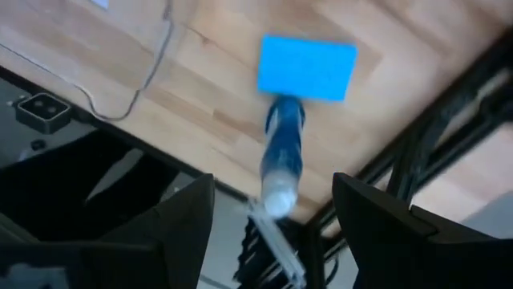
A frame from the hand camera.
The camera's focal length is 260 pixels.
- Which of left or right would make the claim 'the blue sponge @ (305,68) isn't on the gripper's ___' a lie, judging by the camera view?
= right
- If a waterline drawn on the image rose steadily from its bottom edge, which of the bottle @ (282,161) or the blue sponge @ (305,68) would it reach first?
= the bottle
